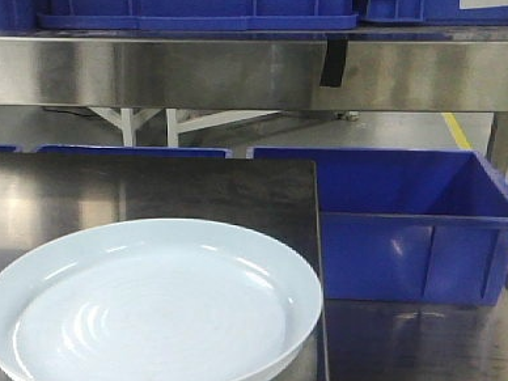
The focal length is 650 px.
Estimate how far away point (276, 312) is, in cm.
36.6
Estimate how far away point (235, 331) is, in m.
0.351
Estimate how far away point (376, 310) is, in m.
1.074
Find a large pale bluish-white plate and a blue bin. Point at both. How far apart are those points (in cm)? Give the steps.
Large pale bluish-white plate: pixel (115, 314), depth ≈ 36.7 cm
Blue bin: pixel (422, 225), depth ≈ 103.6 cm
Offset in the image plane ≈ 38.6 cm
Depth offset = 103.6 − 36.7 = 66.9 cm
Straight-line distance = √(offset in the image plane² + depth offset²) = √(38.6² + 66.9²) = 77.2 cm
